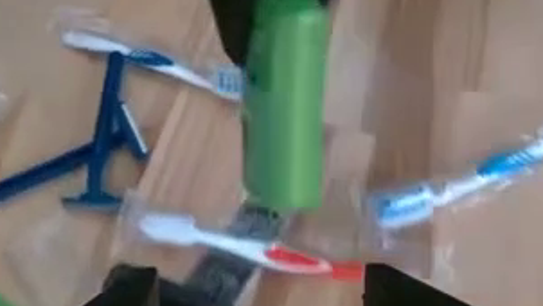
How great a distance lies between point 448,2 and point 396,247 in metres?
0.196

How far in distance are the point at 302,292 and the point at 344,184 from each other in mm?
72

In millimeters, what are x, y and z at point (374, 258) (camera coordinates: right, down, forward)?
(55, 58, 321)

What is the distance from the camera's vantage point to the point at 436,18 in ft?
1.378

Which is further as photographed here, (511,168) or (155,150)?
(155,150)

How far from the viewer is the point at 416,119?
0.374 metres

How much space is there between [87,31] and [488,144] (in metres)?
0.285

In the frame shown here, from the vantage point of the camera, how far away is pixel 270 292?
31.4 centimetres

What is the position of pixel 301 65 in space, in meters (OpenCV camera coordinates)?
(0.010, -0.031, 0.214)

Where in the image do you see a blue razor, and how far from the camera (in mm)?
(85, 157), 355 mm

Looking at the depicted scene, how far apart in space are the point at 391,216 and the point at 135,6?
9.84 inches

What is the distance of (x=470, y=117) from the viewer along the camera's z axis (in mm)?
374

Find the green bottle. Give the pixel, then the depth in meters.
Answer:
(284, 76), 0.214 meters

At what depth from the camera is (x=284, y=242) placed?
0.327 metres

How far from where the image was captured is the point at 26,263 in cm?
32.3

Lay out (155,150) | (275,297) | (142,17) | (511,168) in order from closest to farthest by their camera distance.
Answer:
(275,297)
(511,168)
(155,150)
(142,17)

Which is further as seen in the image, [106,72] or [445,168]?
[106,72]

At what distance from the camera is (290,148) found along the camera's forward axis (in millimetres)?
225

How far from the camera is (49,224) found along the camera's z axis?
0.338 m
